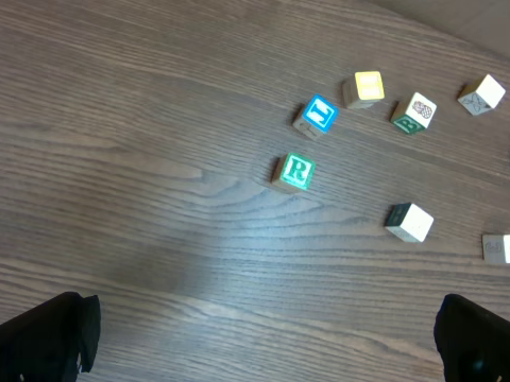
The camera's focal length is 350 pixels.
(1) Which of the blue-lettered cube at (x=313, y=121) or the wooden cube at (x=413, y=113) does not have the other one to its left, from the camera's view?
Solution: The blue-lettered cube
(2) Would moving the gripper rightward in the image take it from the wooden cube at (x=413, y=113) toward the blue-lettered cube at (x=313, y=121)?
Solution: No
